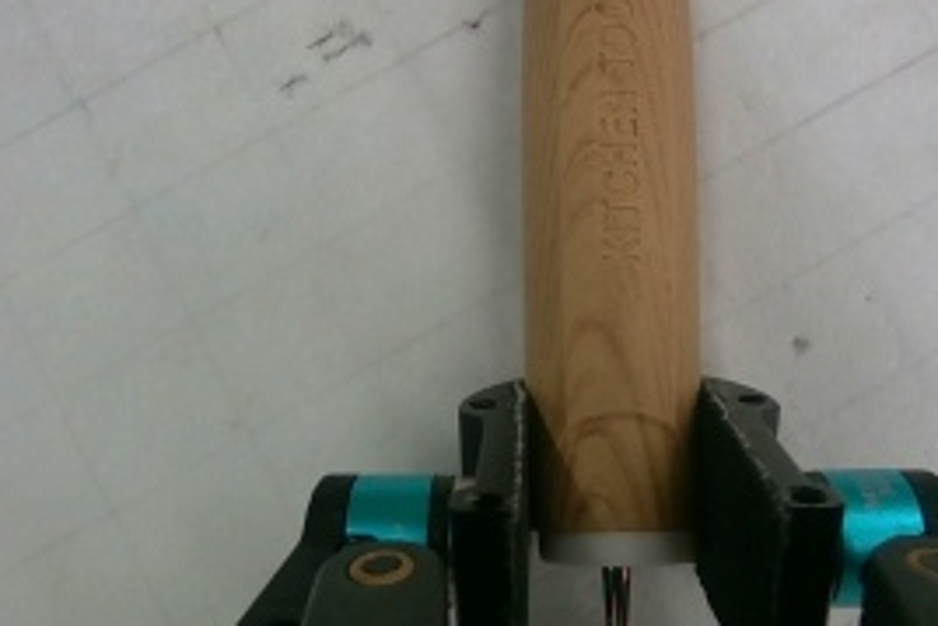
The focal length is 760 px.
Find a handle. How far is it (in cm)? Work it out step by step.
Position in the image: (607, 68)
Endpoints: (526, 278), (694, 278)
Size in the image = 694 - 526 = 168 px
Actual size ≈ 2.0 cm
Depth = focal length * actual size / size in the image = 760 * 2.0 / 168 = 9.0 cm
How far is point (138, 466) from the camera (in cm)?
11.2
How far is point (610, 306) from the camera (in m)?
0.086
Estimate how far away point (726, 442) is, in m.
0.079
